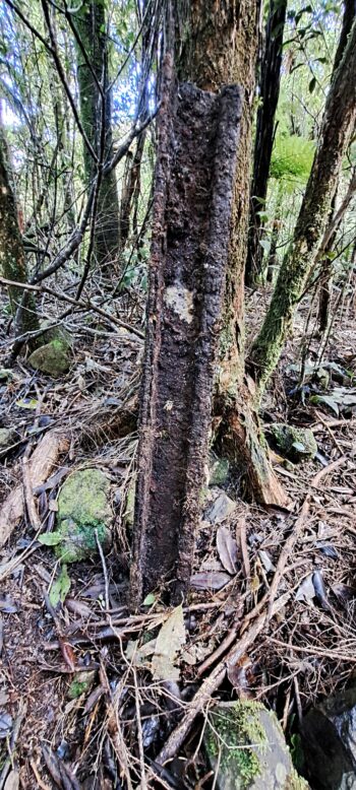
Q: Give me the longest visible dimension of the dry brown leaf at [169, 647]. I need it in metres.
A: around 0.127 metres
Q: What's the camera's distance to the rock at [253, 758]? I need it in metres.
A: around 0.648 metres
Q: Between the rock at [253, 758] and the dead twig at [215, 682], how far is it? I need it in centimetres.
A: around 10.9 centimetres
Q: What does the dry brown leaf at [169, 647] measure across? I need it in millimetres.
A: around 41 millimetres
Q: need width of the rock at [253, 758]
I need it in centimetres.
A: around 16.0 centimetres
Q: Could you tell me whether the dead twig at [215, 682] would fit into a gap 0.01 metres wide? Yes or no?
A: no
